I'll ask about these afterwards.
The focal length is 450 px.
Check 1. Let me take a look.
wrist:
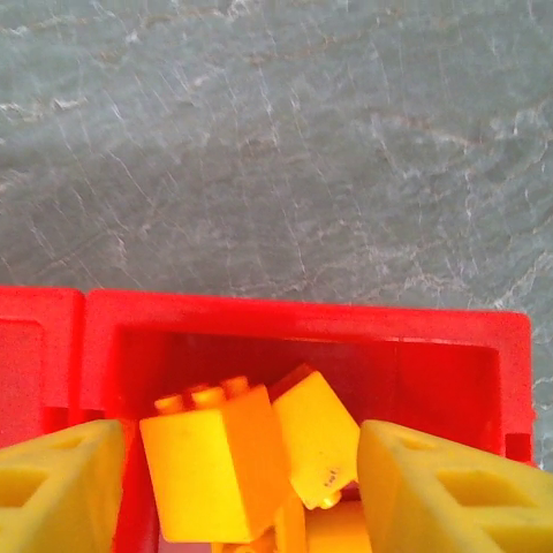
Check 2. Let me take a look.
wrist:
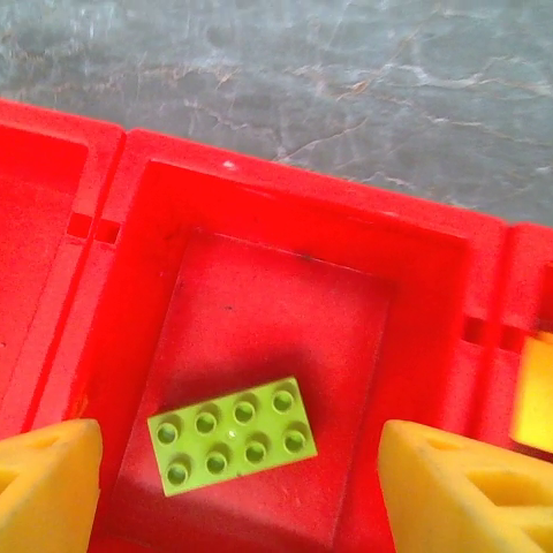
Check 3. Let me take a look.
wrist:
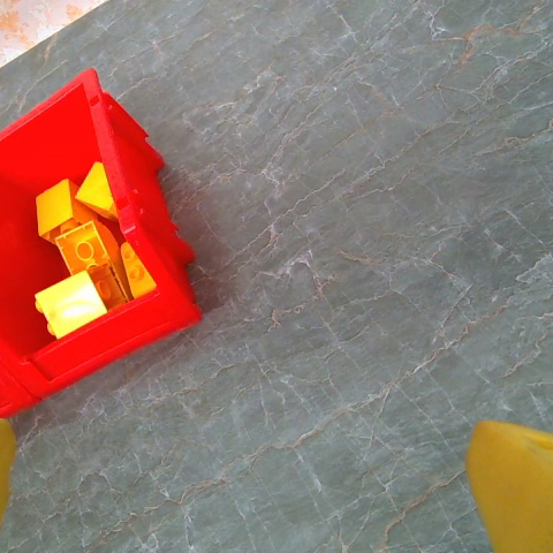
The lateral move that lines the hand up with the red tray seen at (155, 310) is 4.8 centimetres left.
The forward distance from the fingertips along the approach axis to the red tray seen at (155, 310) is 15.1 centimetres.
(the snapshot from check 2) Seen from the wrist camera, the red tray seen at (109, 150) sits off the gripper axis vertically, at 4.5 centimetres up.
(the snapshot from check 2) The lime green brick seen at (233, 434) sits 9.1 centimetres from the gripper's fingertips.
